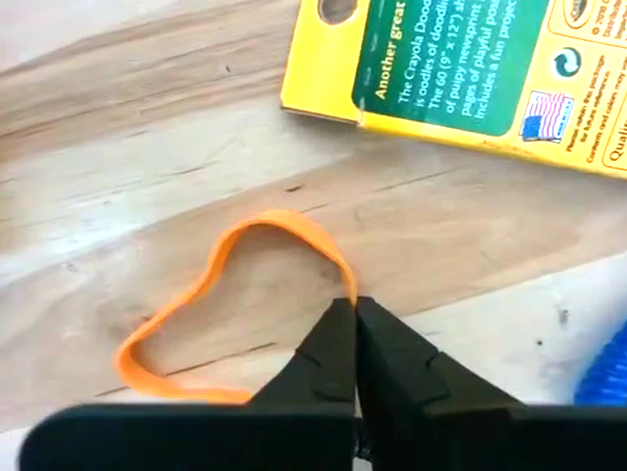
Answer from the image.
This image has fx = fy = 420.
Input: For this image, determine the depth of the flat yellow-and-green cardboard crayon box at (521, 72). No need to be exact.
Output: 8 cm.
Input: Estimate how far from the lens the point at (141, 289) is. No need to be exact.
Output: 11 cm.
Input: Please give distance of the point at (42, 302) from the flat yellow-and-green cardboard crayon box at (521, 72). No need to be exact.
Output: 13 cm.
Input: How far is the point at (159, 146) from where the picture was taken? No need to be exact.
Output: 10 cm.
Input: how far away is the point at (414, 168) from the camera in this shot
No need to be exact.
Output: 10 cm.
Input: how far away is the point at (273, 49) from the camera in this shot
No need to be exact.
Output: 9 cm.
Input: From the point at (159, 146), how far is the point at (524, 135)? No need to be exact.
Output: 8 cm.
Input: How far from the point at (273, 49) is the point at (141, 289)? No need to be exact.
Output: 7 cm.
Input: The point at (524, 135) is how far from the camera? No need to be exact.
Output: 8 cm.
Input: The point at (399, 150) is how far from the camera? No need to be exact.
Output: 10 cm.
